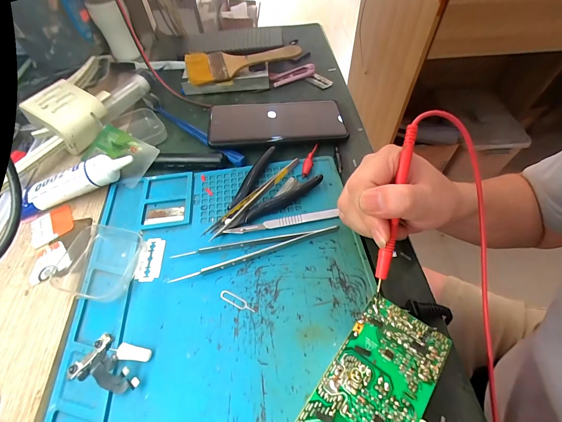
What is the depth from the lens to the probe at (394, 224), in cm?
20.1
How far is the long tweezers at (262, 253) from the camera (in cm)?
25.6
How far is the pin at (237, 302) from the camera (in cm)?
23.0
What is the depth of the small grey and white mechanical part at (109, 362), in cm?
20.5
